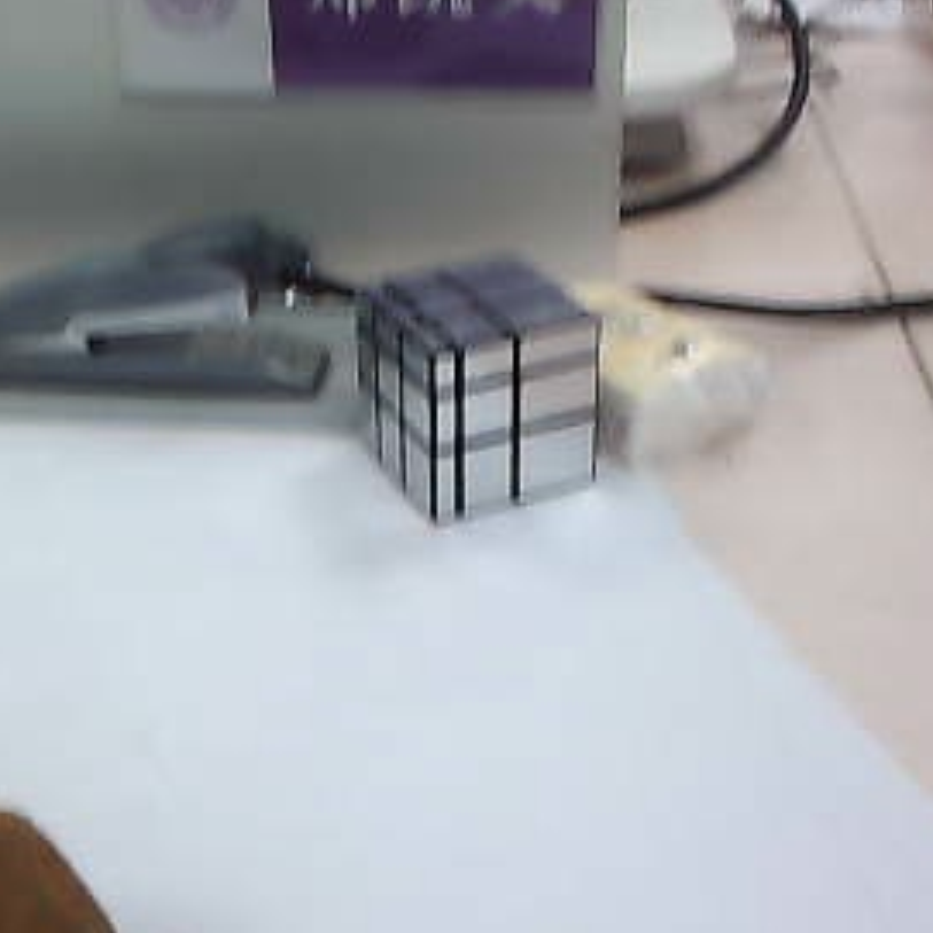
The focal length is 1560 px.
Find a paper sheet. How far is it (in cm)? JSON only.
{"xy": [545, 889], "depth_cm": 34.9}
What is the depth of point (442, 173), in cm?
60.3
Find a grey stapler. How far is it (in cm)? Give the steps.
Position in the image: (156, 318)
Opposite edges: (141, 394), (145, 246)
Apparent size = √((145 − 141)² + (394 − 246)²) = 148 px
True size ≈ 5.3 cm
Depth = focal length × true size / apparent size = 1560 × 5.3 / 148 = 55.9 cm
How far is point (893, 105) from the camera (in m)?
0.80
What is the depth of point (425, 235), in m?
0.62
